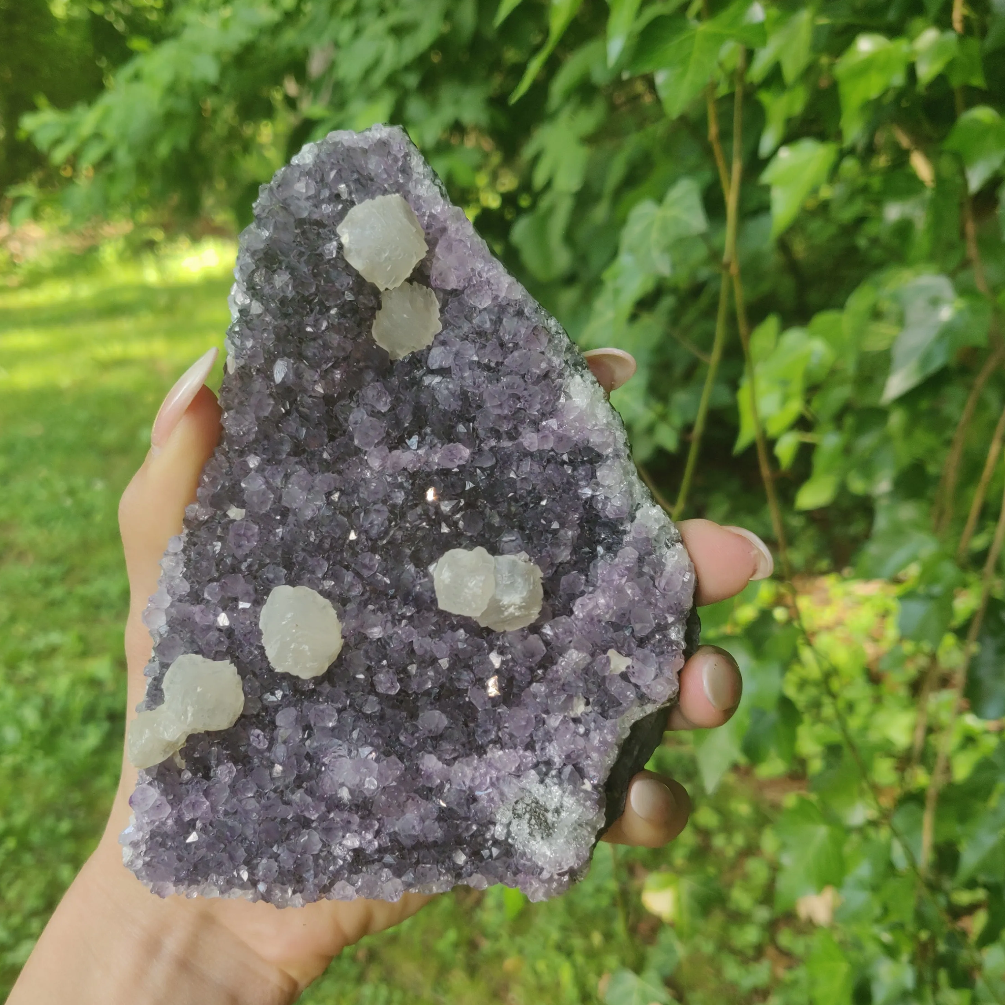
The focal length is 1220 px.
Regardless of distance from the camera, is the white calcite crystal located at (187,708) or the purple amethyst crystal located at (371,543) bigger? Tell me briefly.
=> Going with the purple amethyst crystal.
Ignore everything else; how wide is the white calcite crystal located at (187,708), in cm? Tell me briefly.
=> Somewhere near 1.3 cm.
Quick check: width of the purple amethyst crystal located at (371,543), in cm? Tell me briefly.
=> About 10.7 cm.
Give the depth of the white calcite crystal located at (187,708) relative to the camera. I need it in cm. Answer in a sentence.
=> The depth is 23.8 cm.
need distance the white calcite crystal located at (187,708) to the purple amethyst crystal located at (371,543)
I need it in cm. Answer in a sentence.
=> I'd say 4.9 cm.
